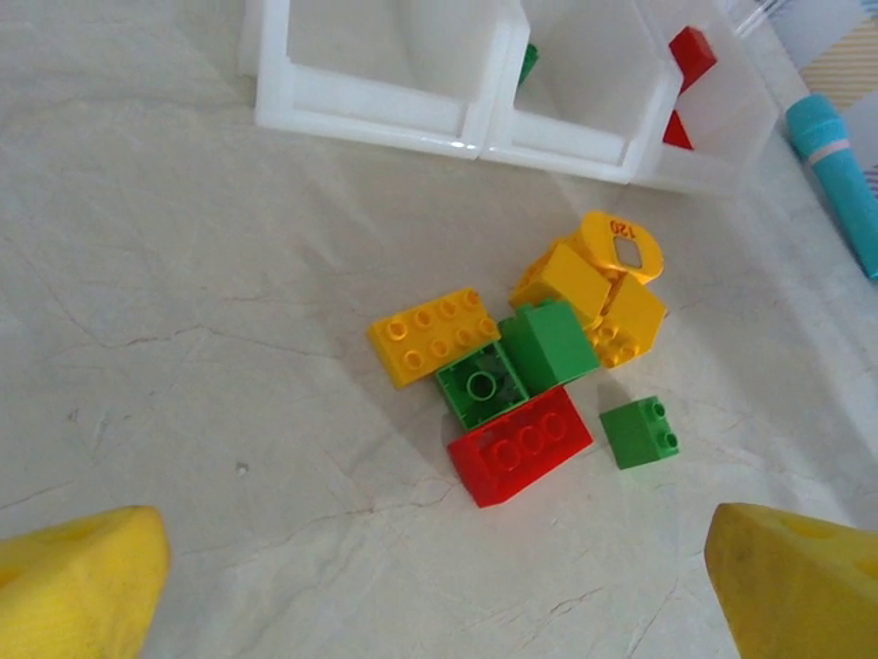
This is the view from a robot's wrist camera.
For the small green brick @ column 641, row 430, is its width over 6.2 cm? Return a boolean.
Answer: False
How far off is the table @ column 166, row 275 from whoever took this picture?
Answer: 22.2 cm.
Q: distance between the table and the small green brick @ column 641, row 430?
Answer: 23.6 cm.
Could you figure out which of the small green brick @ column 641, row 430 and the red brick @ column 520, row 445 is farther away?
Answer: The small green brick.
